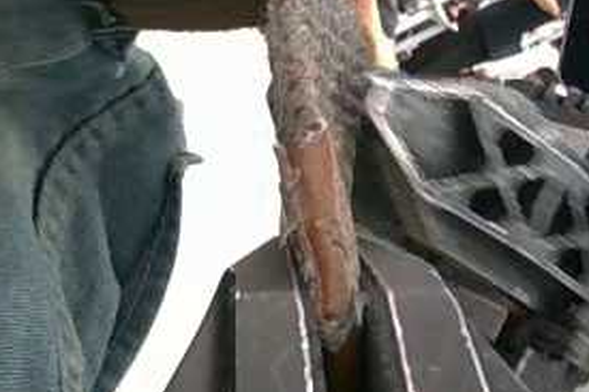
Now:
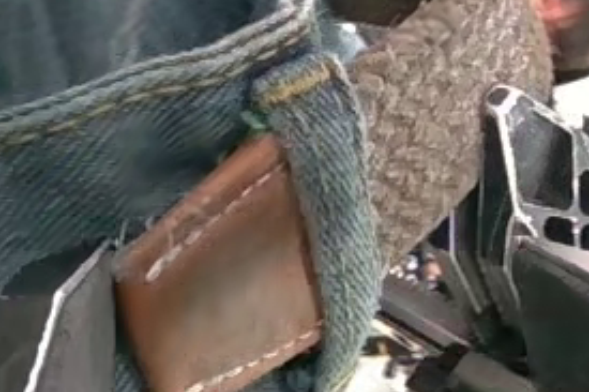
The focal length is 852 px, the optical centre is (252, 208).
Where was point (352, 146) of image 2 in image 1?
moved
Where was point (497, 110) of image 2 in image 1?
moved
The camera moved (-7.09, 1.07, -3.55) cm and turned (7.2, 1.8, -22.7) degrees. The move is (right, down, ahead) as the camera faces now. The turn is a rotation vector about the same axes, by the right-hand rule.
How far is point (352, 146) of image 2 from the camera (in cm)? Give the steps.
In image 1: it moved, so can't triangulate
Estimated depth ≈ 10.7 cm
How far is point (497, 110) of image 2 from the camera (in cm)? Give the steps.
In image 1: it moved, so can't triangulate
Estimated depth ≈ 12.5 cm
